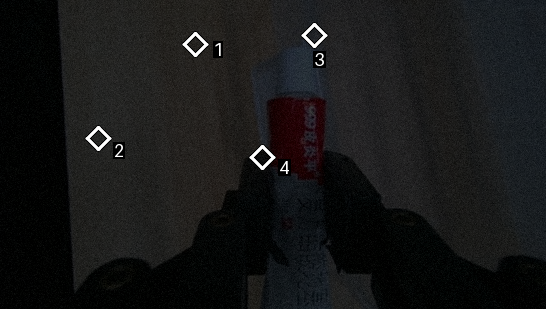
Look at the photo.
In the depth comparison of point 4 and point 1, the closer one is point 4.
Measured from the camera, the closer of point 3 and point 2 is point 2.
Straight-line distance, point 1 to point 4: 0.216 m.
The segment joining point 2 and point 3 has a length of 0.238 m.
